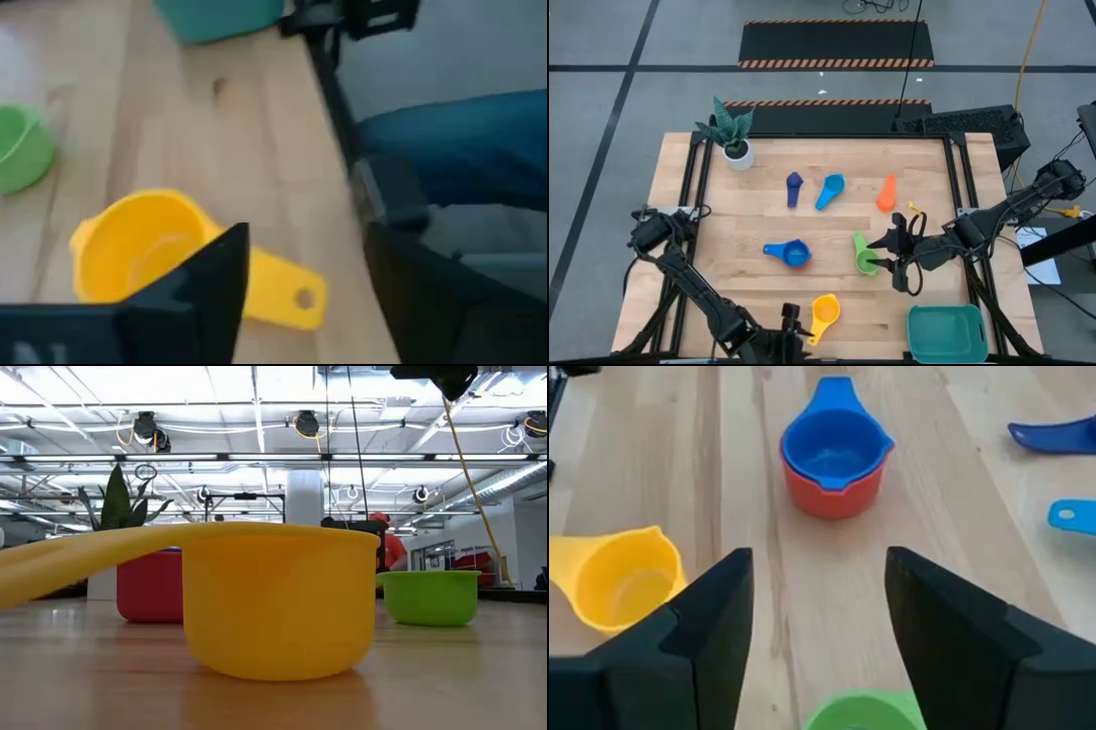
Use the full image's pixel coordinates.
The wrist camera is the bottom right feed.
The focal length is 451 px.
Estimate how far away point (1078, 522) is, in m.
0.32
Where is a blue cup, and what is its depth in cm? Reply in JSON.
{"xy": [835, 444], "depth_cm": 39.0}
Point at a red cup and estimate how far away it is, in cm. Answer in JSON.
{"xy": [831, 499], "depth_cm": 34.3}
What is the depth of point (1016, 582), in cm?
32.2
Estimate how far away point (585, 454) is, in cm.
44.8
